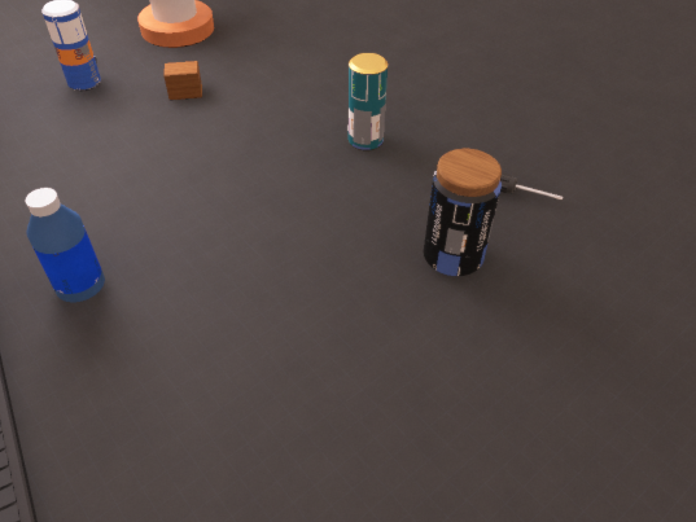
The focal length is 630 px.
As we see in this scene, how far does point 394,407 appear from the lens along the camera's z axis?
63.8 cm

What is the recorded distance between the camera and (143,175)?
0.884 meters

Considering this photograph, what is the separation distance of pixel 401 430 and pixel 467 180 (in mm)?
265

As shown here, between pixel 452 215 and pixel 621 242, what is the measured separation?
26.4cm

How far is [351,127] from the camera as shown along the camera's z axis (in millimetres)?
905

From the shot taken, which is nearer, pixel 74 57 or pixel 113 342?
pixel 113 342

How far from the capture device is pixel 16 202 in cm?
84.3

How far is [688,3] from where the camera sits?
4.190 feet

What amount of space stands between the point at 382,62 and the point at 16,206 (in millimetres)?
527

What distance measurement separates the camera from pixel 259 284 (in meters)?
0.748

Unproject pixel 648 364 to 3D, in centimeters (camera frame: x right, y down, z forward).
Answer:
(32.3, 11.1, 67.5)

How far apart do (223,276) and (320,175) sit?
22.1cm

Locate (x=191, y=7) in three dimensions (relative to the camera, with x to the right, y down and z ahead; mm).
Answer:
(-283, -459, 1124)

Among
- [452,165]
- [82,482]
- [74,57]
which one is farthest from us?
[74,57]

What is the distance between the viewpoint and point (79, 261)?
69.2 cm

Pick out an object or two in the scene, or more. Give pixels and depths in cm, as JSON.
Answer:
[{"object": "jar", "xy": [462, 211], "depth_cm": 67.6}, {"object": "bottle", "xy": [62, 248], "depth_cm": 66.7}, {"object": "block", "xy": [183, 80], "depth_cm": 99.2}, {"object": "can", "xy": [71, 44], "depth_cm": 96.8}]

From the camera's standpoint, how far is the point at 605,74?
108.2 cm
